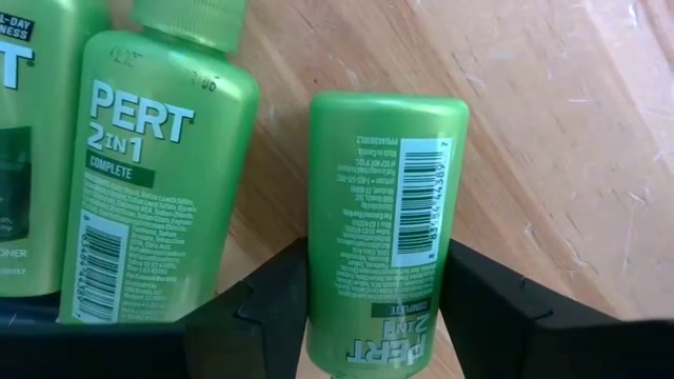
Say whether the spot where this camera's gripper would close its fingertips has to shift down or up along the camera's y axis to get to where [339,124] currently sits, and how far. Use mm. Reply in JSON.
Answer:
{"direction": "up", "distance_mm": 33}

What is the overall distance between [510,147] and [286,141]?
0.217ft

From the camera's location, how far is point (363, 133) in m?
0.073

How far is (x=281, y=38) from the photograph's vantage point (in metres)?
0.092

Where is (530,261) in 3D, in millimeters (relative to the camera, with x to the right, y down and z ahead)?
(62, 23, 113)

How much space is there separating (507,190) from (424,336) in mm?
51

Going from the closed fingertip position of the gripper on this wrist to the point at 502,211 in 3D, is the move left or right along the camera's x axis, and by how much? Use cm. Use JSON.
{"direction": "right", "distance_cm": 3.9}

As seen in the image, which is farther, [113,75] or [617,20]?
[617,20]

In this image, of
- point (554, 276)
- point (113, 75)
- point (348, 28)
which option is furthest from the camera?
point (554, 276)

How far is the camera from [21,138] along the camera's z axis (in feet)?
0.247

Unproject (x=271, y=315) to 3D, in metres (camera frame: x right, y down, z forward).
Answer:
(-0.013, 0.023, 0.064)

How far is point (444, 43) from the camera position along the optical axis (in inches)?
3.68

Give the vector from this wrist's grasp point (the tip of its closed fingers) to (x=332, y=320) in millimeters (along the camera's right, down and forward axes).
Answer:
(-13, 14, -23)

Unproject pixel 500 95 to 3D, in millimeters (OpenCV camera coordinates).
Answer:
(45, -27, 98)

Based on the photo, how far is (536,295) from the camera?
0.067m

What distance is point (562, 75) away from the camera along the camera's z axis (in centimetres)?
9.6

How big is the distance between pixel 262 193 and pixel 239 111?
0.031m

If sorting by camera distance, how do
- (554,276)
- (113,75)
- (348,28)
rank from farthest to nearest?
(554,276) > (348,28) > (113,75)

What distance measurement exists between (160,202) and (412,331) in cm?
6.7

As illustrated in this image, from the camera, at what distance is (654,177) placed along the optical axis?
10.5 centimetres

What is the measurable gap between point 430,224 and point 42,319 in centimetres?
10.3

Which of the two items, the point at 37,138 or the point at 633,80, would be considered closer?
the point at 37,138

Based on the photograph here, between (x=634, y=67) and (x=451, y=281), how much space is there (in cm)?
8.0

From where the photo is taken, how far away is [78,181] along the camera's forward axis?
77 mm

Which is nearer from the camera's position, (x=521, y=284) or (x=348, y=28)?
(x=521, y=284)

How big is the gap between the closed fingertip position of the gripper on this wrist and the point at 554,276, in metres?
0.061

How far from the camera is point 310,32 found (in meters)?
0.092
